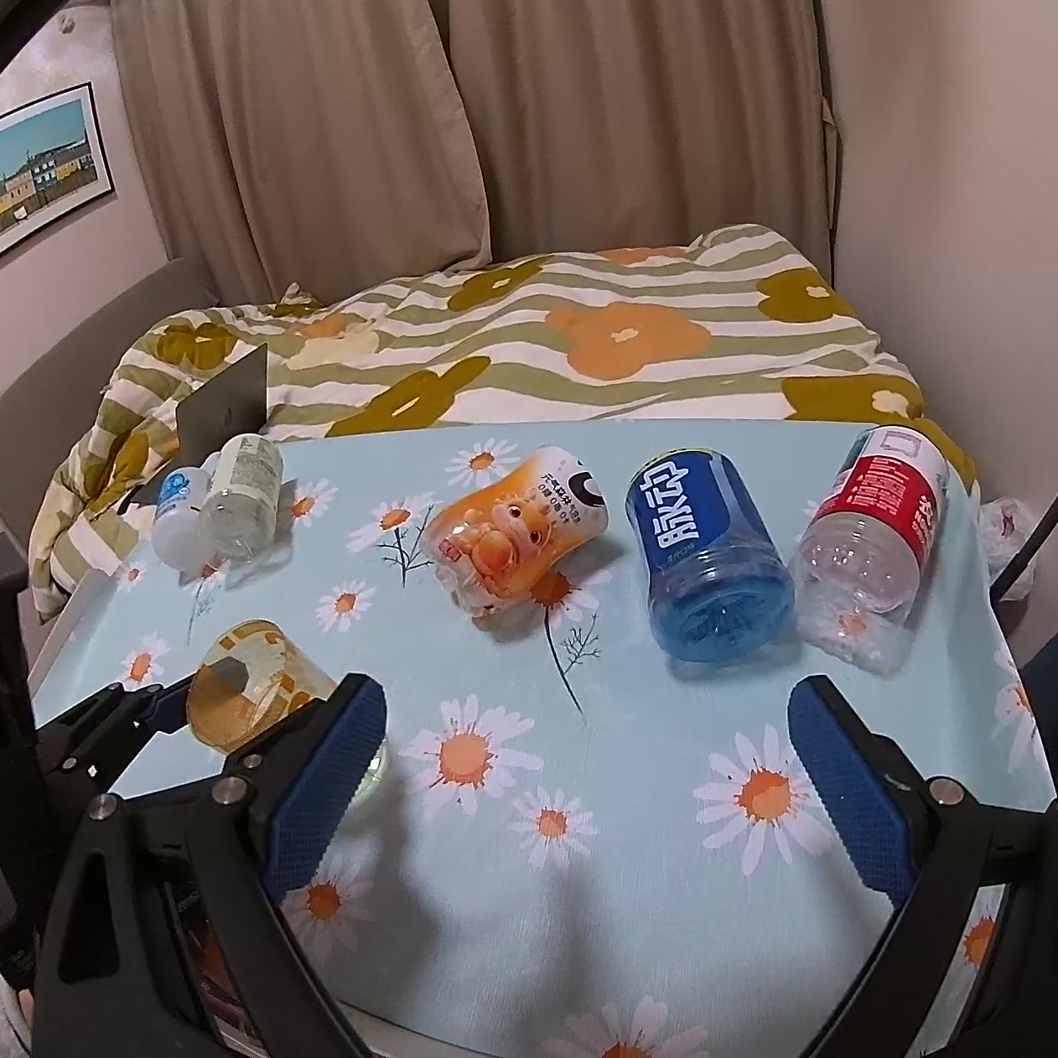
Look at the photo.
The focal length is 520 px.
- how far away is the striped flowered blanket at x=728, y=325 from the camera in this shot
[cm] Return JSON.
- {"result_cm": 84.2}
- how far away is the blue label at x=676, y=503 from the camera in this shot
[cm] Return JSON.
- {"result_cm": 22.9}
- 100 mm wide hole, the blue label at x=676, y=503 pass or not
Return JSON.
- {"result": true}
